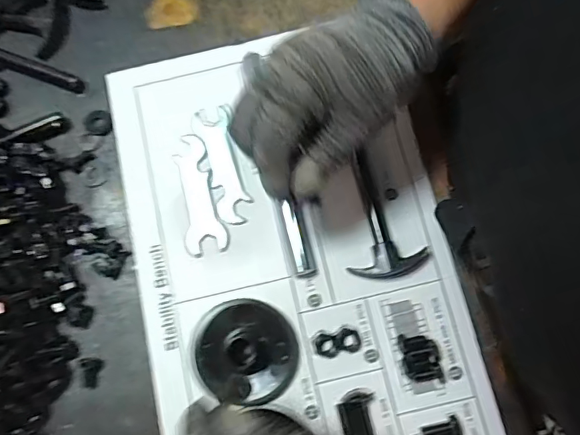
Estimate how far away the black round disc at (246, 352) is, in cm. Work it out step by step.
Opposite edges: (246, 299), (246, 405)
Physical size parallel to the image plane: about 7.5 cm
Apparent size = 405 - 299 = 106 px
Focal length: about 500 px
Distance = focal length * physical size / apparent size = 500 * 7.5 / 106 = 35.4 cm
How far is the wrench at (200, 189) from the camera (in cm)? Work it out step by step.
Opposite edges: (190, 134), (220, 251)
Physical size parallel to the image plane: about 9.2 cm
Apparent size = sqrt((220 - 190)^2 + (251 - 134)^2) = 121 px
Distance = focal length * physical size / apparent size = 500 * 9.2 / 121 = 38.0 cm
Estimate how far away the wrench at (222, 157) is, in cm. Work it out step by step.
Opposite edges: (204, 109), (234, 225)
Physical size parallel to the image plane: about 9.2 cm
Apparent size = sqrt((234 - 204)^2 + (225 - 109)^2) = 120 px
Distance = focal length * physical size / apparent size = 500 * 9.2 / 120 = 38.3 cm
